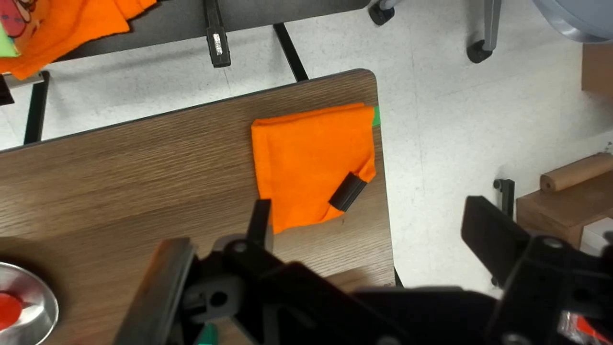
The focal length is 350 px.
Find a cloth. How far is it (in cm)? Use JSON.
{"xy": [313, 163], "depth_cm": 44.5}
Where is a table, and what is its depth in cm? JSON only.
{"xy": [158, 168], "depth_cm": 40.8}
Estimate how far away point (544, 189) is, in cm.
152.6
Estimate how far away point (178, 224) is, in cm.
44.1
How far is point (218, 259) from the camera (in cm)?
11.5
